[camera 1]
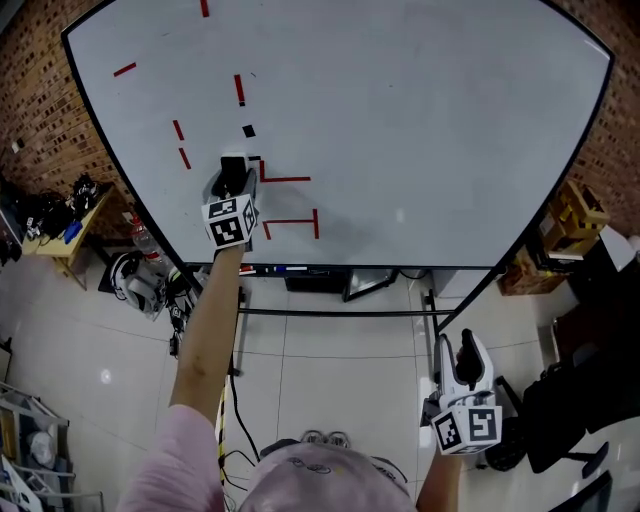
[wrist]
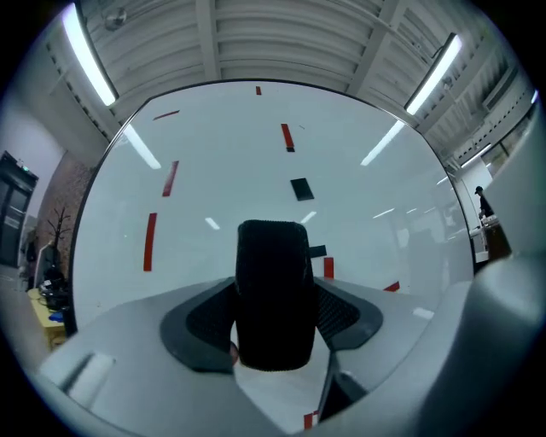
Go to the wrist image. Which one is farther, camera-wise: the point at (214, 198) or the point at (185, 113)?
the point at (185, 113)
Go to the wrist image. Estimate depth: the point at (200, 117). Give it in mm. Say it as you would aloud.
one hundred seventy-four millimetres
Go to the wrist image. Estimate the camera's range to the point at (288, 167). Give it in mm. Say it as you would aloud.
one hundred forty-nine millimetres
